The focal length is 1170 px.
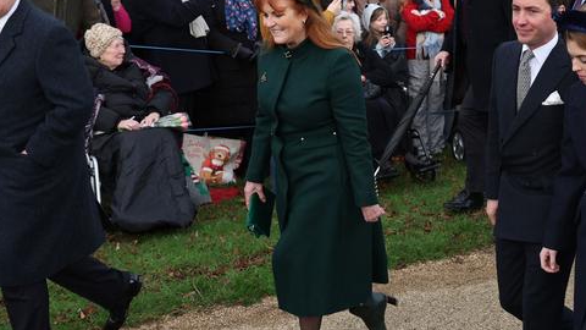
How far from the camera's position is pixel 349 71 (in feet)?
17.6

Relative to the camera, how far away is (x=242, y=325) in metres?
6.59

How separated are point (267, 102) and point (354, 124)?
42cm

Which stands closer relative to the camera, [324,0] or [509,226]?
[509,226]

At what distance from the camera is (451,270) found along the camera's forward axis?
7737mm

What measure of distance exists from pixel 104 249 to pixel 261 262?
1.16 m

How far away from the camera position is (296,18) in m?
5.34

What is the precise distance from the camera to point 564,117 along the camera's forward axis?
4870 mm

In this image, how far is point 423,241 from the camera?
825 cm

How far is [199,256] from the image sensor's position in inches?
308

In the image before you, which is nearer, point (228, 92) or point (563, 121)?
point (563, 121)

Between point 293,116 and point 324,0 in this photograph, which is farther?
point 324,0

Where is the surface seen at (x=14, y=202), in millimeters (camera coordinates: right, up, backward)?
(-1318, -176, -5548)

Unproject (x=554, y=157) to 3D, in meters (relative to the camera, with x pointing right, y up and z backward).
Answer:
(1.12, 0.03, -5.01)

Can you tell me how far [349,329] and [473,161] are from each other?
114 inches

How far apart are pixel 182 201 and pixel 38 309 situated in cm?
299

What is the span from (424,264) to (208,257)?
1447 millimetres

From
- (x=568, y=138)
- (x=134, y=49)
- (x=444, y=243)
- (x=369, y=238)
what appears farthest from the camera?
(x=134, y=49)

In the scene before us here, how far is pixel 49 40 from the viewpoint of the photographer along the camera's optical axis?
18.0 feet

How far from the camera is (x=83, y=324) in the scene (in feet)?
21.7

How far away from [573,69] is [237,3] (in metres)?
5.67

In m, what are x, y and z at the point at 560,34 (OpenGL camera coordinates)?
(1.16, 0.56, -5.08)

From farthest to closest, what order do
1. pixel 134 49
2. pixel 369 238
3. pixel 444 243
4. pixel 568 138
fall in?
pixel 134 49
pixel 444 243
pixel 369 238
pixel 568 138
